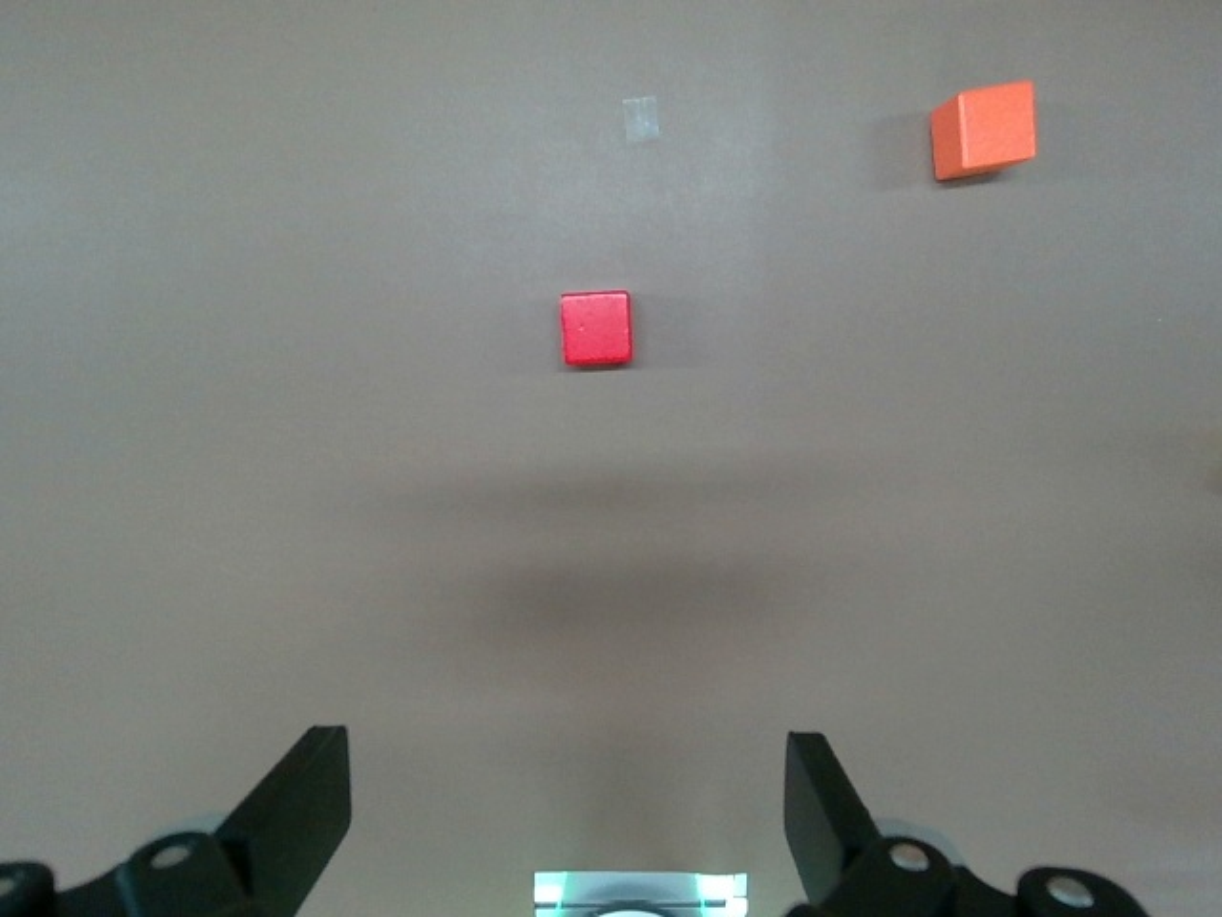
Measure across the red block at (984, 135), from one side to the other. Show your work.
Actual span ≈ 5.5 cm
Opposite edges: (976, 88), (991, 171)
Apparent span = √((991 − 976)² + (171 − 88)²) = 84 px
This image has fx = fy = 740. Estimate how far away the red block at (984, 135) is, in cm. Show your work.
Distance from the camera = focal length × actual span / apparent span = 740 × 5.5 / 84 = 48.5 cm
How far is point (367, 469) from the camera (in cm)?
59.1
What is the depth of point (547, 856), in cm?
66.7
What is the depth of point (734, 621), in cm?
61.7
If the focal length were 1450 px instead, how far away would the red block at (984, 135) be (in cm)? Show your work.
Distance from the camera = focal length × actual span / apparent span = 1450 × 5.5 / 84 = 94.9 cm
